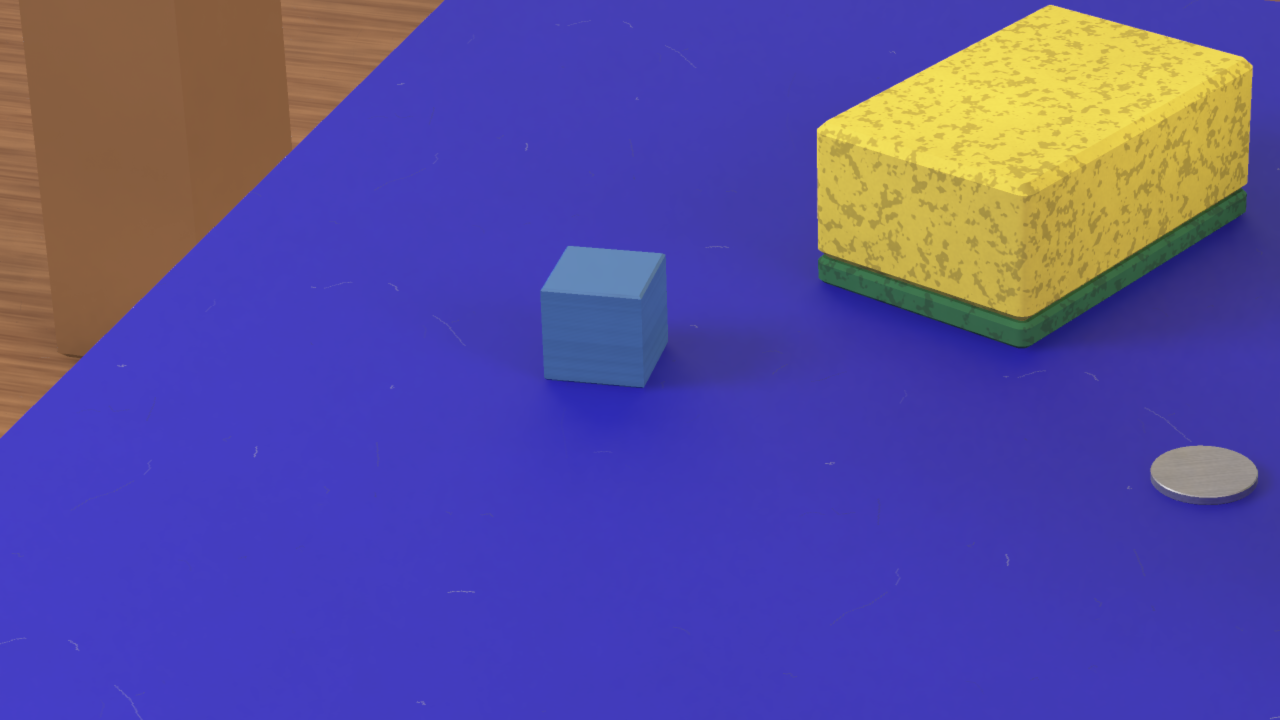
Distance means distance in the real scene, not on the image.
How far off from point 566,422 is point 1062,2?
25.2 cm

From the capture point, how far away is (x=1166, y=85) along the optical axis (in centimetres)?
84.1

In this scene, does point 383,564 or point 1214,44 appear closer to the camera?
point 383,564

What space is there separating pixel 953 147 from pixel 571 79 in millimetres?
161

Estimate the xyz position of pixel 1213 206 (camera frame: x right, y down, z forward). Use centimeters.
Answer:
(12.8, -3.4, 86.0)

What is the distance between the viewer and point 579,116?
3.052 ft

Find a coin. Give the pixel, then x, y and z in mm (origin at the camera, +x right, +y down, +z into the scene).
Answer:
[1204, 475], at (111, 23, 760)

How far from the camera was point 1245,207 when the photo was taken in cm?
86.8

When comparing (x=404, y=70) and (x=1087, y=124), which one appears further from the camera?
(x=404, y=70)

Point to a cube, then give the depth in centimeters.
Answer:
[604, 316], 79.8 centimeters

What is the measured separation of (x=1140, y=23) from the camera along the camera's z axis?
0.972 metres

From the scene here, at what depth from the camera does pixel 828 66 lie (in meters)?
0.953

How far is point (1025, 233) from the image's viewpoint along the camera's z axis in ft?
2.629

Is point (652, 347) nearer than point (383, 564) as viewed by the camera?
No

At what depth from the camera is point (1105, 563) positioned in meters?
0.734

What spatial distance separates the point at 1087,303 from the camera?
2.713 ft

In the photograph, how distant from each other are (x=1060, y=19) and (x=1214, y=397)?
0.121 meters

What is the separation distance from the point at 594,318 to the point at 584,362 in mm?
11

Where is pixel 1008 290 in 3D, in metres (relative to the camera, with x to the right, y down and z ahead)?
(0.077, -0.015, 0.809)
